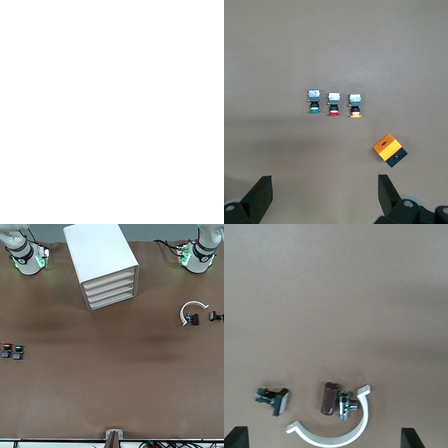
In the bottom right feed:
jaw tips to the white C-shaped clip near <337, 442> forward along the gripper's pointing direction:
373 mm
